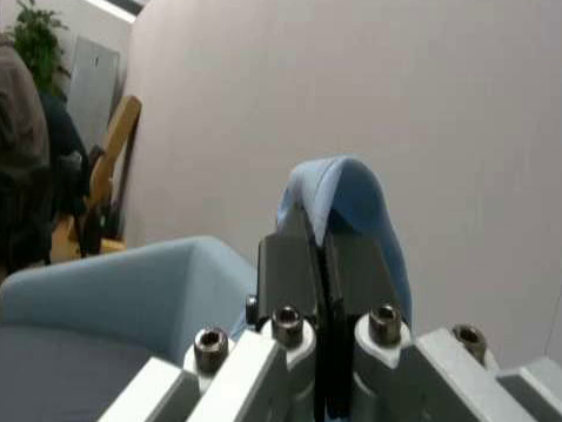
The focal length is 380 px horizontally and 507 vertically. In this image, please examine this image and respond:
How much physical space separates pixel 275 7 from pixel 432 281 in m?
1.083

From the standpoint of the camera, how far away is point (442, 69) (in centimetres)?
78.3

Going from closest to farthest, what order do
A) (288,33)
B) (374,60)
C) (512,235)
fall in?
(512,235) → (374,60) → (288,33)

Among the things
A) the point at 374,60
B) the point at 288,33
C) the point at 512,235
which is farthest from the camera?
the point at 288,33

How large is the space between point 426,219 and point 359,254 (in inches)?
26.96

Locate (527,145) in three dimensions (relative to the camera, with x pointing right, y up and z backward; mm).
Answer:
(392, 78, -613)

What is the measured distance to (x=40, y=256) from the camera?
1727 mm

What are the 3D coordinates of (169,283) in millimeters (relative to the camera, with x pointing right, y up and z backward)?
(-431, -212, -1462)

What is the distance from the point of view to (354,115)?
3.249 feet

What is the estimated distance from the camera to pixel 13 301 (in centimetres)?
125.4

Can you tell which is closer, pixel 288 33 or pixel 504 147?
pixel 504 147

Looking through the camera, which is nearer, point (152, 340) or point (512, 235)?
point (512, 235)

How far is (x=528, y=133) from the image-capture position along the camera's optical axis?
615mm

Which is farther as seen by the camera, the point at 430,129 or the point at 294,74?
the point at 294,74

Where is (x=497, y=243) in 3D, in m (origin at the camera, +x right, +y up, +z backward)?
(0.352, -0.041, -0.622)

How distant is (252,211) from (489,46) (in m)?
0.864

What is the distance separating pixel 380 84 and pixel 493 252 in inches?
16.81

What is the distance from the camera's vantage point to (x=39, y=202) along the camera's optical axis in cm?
163.2

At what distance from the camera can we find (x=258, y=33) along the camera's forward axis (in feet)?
5.226

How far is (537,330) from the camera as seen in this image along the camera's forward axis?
1.808ft

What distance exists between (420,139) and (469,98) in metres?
0.112

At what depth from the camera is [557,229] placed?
553mm

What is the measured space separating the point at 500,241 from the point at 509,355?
13.5cm
